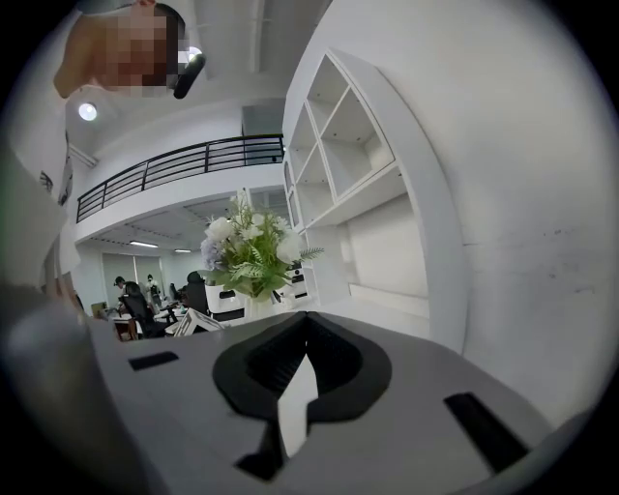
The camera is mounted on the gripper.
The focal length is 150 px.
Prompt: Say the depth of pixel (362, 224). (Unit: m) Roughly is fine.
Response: Approximately 0.84 m.

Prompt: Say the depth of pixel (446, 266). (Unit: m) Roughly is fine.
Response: Approximately 0.28 m.

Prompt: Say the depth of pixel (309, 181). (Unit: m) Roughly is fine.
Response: Approximately 0.92 m.

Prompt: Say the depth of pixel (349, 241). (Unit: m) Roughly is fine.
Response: Approximately 1.01 m.

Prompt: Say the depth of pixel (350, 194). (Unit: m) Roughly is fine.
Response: Approximately 0.46 m.

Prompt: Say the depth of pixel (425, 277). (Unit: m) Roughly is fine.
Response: Approximately 0.49 m.

